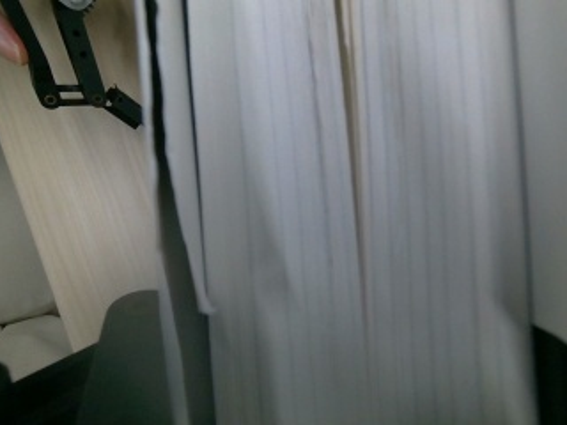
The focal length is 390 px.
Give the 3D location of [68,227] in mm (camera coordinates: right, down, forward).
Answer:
(-144, 10, 265)

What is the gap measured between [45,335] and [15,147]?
206 millimetres

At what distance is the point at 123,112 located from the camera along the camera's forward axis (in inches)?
8.83

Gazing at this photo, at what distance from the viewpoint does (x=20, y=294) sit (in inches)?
15.12

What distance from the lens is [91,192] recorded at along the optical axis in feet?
0.869

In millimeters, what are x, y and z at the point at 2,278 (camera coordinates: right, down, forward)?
(-263, 63, 374)

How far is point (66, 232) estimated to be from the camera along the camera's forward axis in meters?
0.265

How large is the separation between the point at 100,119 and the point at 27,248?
18.6 centimetres

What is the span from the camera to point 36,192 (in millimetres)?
269

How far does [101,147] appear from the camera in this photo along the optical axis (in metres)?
0.266

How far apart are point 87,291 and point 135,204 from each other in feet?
0.215

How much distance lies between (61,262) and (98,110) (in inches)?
4.15

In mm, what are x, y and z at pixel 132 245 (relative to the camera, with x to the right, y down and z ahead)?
(-100, 22, 260)

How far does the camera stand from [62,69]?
27.1 cm

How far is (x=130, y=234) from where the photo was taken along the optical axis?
26.1cm

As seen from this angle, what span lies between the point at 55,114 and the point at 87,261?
4.06 inches

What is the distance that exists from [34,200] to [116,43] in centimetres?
12.0

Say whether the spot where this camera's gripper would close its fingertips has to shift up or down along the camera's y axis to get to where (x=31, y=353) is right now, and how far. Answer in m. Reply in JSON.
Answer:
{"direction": "down", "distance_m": 0.124}

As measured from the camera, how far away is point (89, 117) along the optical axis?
0.878ft

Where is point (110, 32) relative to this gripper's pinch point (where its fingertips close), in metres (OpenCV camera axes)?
(-0.132, -0.129, 0.156)

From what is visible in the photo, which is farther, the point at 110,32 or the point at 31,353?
the point at 31,353
